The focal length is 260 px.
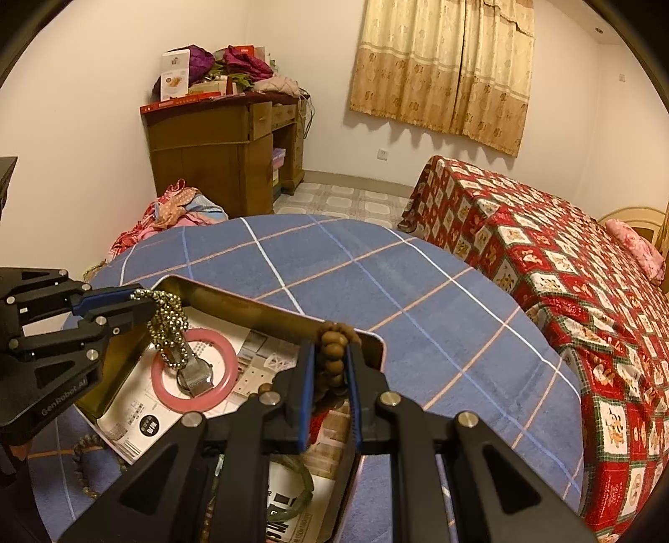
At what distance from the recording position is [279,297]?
0.260m

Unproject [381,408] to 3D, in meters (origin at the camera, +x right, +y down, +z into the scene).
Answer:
(0.016, 0.038, 0.070)

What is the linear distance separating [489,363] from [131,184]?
1422 mm

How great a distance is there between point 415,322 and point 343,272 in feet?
0.328

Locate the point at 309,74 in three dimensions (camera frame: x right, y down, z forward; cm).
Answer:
(-13.6, -167.3, 152.8)

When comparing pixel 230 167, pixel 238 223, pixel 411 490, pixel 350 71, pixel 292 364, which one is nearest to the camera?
pixel 411 490

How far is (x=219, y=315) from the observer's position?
0.732ft

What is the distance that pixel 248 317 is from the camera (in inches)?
8.21

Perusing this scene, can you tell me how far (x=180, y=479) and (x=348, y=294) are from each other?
241mm

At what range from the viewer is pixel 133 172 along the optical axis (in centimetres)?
88.4

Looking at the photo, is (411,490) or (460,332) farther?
(460,332)

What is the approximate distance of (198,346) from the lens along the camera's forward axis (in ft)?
0.665

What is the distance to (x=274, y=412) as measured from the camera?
7.0 cm

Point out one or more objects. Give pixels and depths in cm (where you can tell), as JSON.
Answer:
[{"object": "gold metal tin", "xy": [251, 303], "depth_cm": 19.3}, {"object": "metallic bead bracelet", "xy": [169, 330]}, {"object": "pink bangle", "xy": [167, 397]}, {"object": "green jade bangle", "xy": [307, 485]}, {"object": "wooden cabinet", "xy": [226, 155], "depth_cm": 96.3}, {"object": "red quilt", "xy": [565, 293]}]

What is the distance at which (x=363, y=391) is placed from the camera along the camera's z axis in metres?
0.079

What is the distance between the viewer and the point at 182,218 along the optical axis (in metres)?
0.981

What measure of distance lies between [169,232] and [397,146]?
80.65 inches

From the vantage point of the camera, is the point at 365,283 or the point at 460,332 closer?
the point at 460,332
